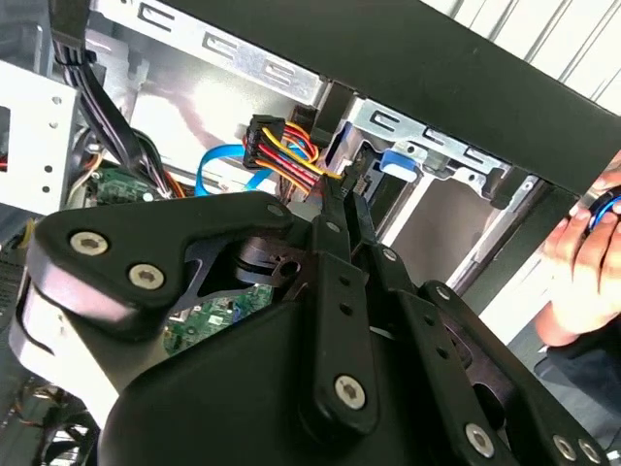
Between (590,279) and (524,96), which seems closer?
(524,96)

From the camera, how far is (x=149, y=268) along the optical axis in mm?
75

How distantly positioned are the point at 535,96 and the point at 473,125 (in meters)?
0.025

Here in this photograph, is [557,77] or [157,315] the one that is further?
[557,77]

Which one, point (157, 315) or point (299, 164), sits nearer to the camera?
point (157, 315)

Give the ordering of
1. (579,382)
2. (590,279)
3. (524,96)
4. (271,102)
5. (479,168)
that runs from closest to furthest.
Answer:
(524,96)
(479,168)
(271,102)
(590,279)
(579,382)

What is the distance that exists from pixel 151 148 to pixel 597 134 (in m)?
0.246

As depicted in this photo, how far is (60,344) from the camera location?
0.239 ft

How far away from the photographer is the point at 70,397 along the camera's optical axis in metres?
0.363

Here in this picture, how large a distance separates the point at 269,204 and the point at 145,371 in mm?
63

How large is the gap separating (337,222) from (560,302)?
1.386 feet

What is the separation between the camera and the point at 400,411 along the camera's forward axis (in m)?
0.077

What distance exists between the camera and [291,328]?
85 mm

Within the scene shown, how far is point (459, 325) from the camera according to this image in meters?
0.110

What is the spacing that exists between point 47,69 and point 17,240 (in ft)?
0.657

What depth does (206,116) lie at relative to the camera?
0.313 m

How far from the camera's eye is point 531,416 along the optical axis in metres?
0.088

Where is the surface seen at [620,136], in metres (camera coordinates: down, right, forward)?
(-0.040, 0.134, 0.163)

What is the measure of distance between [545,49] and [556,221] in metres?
0.208

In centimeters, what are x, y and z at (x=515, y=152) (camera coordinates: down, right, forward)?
(-3.3, 8.8, 16.3)

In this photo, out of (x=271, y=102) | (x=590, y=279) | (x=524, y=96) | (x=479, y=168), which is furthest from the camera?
(x=590, y=279)

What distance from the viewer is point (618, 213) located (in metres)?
0.357

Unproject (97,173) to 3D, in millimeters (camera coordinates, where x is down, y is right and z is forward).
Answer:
(-46, -171, 309)
